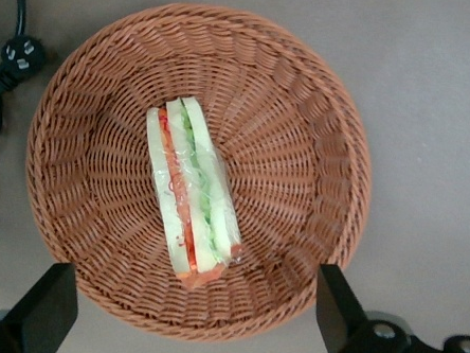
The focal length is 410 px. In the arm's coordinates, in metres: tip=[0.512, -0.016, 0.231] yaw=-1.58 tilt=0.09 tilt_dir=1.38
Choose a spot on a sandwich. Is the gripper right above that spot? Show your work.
Sandwich: pixel (191, 183)
Going straight down, the gripper lands at: (236, 161)
Offset right in the picture ≈ -0.029 m
Offset up in the picture ≈ -0.002 m
Picture right, in the arm's axes = (cos(yaw), sin(yaw)) = (cos(-1.58), sin(-1.58)) = (-0.009, -1.000)
Picture up, in the arm's axes = (-sin(yaw), cos(yaw)) = (1.000, -0.009)
Move = offset right * picture right + offset up * picture up = -0.029 * (-0.009, -1.000) + (-0.002) * (1.000, -0.009) = (-0.002, 0.029) m
Target = tip + move = (0.512, -0.016) + (-0.002, 0.029) = (0.510, 0.013) m
Length of the move = sqrt((-0.002)^2 + 0.029^2) = 0.029 m
Lined up (within 0.02 m)? 0.029 >= 0.02, so no
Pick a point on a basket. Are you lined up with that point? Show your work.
Basket: pixel (283, 118)
Going straight down, the gripper lands at: (236, 161)
Offset right in the picture ≈ 0.043 m
Offset up in the picture ≈ 0.039 m
Picture right, in the arm's axes = (cos(yaw), sin(yaw)) = (cos(-1.58), sin(-1.58)) = (-0.009, -1.000)
Picture up, in the arm's axes = (-sin(yaw), cos(yaw)) = (1.000, -0.009)
Move = offset right * picture right + offset up * picture up = 0.043 * (-0.009, -1.000) + 0.039 * (1.000, -0.009) = (0.039, -0.043) m
Target = tip + move = (0.512, -0.016) + (0.039, -0.043) = (0.551, -0.059) m
Length of the move = sqrt(0.039^2 + (-0.043)^2) = 0.058 m
Lined up (within 0.02 m)? 0.058 >= 0.02, so no
